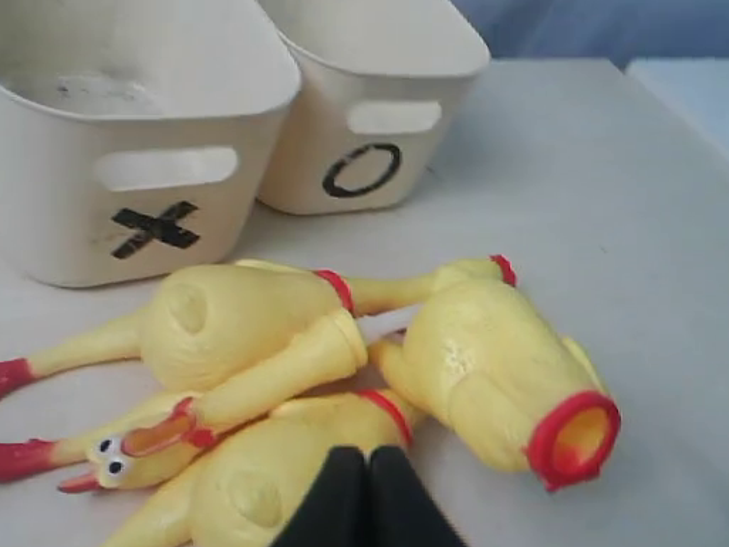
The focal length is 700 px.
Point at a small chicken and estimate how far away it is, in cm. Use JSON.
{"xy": [482, 363], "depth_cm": 34.9}
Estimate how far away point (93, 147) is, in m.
0.34
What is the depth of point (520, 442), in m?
0.32
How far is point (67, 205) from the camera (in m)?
0.38
